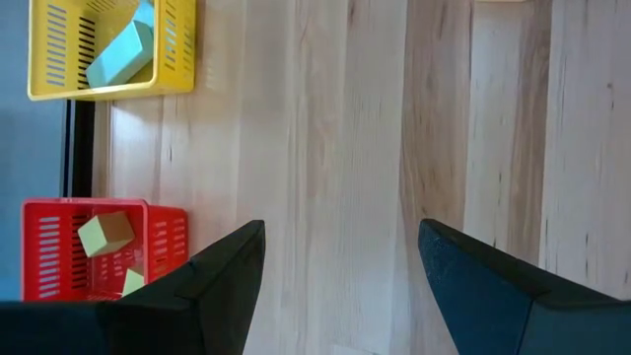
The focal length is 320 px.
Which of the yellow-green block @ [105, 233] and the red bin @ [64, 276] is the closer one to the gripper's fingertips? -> yellow-green block
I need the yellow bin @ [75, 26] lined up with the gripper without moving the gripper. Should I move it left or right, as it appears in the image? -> right
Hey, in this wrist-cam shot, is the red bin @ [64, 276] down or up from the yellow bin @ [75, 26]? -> down
